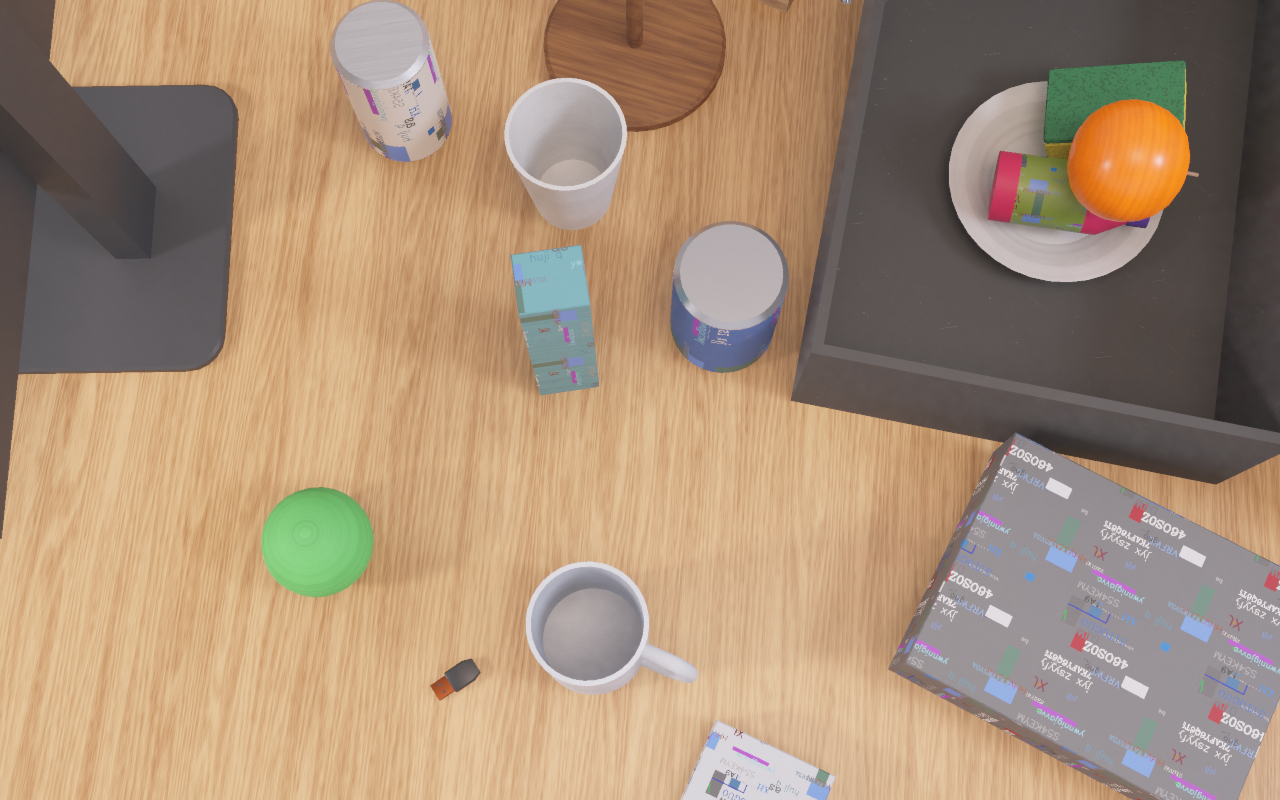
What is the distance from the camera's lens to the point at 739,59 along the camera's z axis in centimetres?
105.0

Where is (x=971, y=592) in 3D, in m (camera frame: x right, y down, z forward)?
(0.211, 0.123, 0.888)

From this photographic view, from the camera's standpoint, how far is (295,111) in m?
1.040

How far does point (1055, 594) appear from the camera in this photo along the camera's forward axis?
0.887 meters

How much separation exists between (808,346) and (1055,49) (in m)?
0.340

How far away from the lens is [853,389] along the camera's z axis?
0.925m

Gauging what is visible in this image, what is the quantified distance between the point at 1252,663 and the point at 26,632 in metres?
0.803

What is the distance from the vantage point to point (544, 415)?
98.1cm

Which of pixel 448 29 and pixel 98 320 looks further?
pixel 448 29

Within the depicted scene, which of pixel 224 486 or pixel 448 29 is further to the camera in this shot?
pixel 448 29

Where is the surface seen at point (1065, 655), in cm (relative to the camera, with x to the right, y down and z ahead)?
(26.8, 16.1, 87.8)

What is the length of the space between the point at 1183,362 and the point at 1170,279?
6.2cm

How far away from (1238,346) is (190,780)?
2.509 ft

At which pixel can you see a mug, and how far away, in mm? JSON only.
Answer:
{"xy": [595, 630], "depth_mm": 939}

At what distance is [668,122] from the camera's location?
3.371 feet

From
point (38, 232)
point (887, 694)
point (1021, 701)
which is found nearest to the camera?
point (1021, 701)

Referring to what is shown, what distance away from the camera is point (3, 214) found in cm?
82.5

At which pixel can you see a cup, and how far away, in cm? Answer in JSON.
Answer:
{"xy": [567, 149], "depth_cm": 101.2}

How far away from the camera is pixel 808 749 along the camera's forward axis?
924 mm
